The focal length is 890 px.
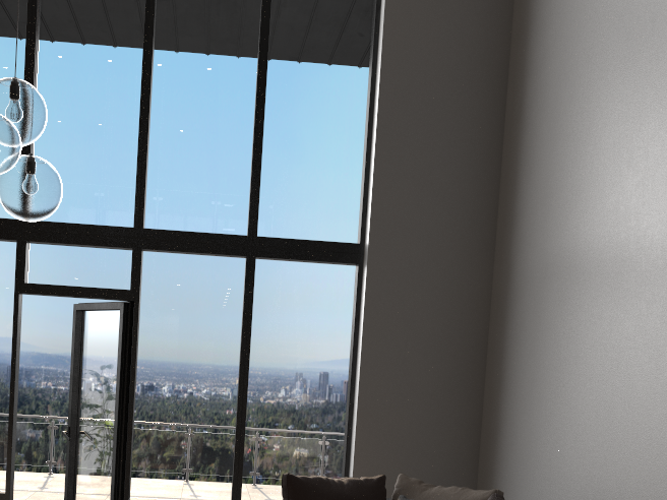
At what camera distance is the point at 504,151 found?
6.95m

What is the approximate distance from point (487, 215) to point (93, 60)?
317cm

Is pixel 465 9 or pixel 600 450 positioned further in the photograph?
pixel 465 9

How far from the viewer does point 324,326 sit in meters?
6.92

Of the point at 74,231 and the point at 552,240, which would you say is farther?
the point at 74,231

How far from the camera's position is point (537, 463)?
18.2ft

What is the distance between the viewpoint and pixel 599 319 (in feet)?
16.3

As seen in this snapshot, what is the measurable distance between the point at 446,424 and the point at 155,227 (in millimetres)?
2671

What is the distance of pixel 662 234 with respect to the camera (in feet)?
14.5

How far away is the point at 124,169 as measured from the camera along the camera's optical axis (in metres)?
6.86

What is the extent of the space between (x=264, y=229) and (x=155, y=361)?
4.32 ft

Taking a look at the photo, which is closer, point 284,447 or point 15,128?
point 15,128

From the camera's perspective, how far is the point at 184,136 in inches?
274

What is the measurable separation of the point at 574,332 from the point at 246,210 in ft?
9.10

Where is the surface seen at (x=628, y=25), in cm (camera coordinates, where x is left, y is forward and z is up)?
(-153, 511, 114)

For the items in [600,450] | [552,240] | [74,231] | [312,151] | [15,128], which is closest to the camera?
[15,128]

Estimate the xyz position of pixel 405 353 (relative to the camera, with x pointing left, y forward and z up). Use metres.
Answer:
(-0.54, 6.71, -0.77)

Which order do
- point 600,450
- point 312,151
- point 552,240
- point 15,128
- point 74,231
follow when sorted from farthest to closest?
1. point 312,151
2. point 74,231
3. point 552,240
4. point 600,450
5. point 15,128

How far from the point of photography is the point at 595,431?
4814mm

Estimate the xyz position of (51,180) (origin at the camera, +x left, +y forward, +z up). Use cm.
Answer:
(101, 322, 25)

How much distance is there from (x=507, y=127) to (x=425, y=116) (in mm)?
606

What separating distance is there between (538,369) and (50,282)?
361 cm

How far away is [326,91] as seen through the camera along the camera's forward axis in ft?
23.5
